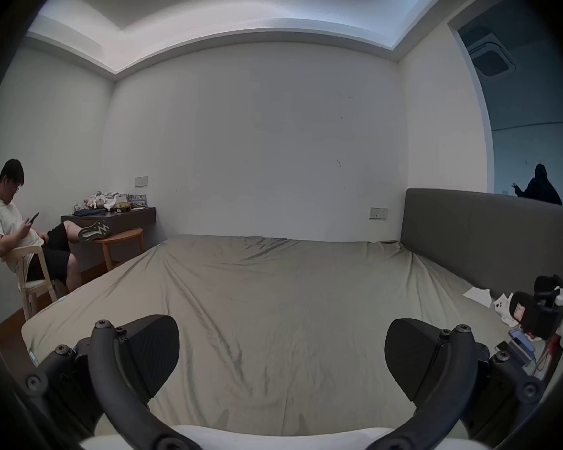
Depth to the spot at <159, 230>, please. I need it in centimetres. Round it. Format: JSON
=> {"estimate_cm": 152}
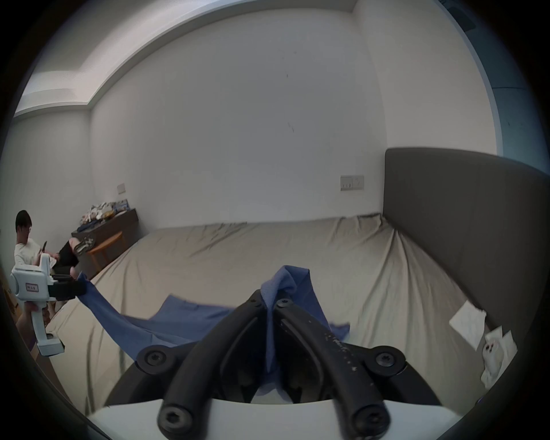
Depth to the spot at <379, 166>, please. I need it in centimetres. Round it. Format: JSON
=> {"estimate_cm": 98}
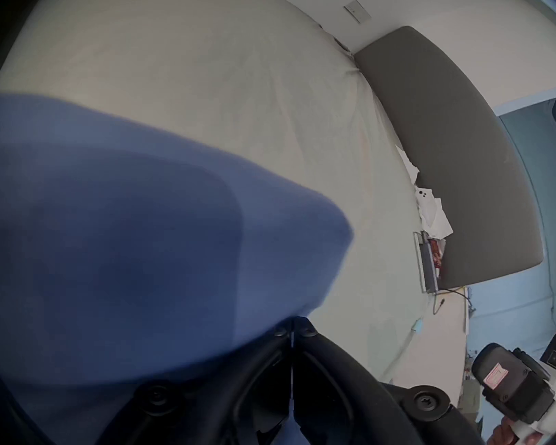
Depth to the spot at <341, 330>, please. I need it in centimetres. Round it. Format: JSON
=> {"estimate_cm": 15}
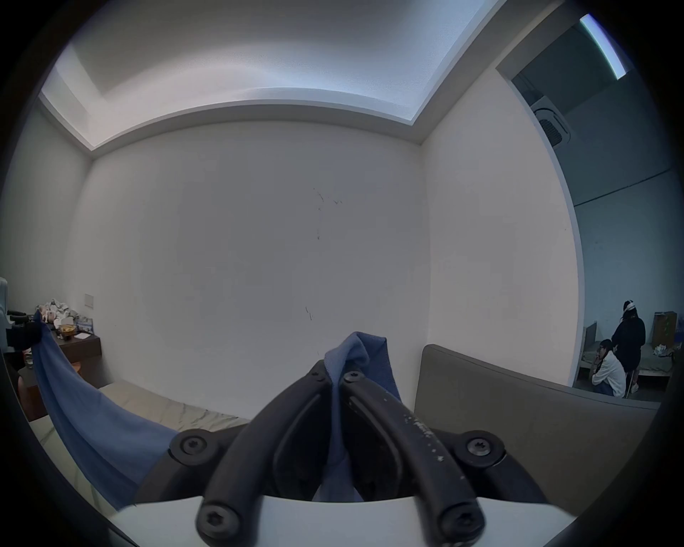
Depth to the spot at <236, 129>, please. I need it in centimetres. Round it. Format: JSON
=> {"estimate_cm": 101}
